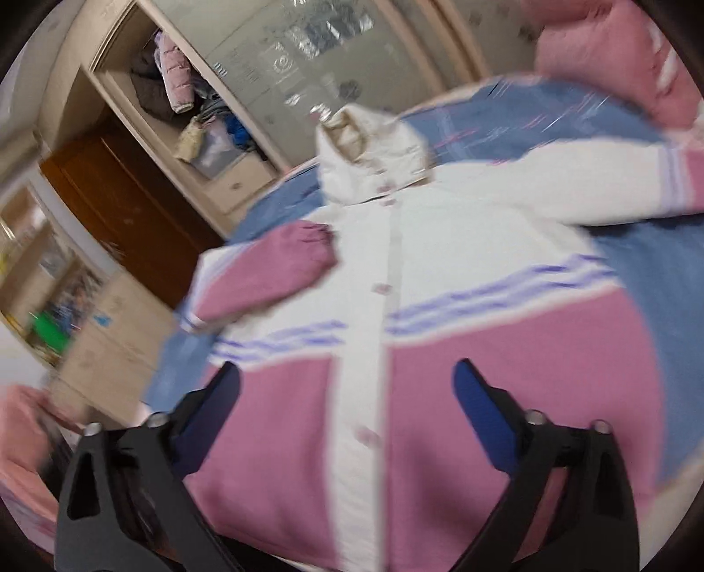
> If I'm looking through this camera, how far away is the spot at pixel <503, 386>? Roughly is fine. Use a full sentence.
The spot at pixel <503, 386> lies at roughly 0.16 meters from the camera.
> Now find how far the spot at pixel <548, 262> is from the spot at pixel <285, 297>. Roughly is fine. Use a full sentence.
Measured point to point, the spot at pixel <285, 297> and the spot at pixel <548, 262> are 0.34 meters apart.
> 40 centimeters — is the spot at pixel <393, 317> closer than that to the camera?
Yes
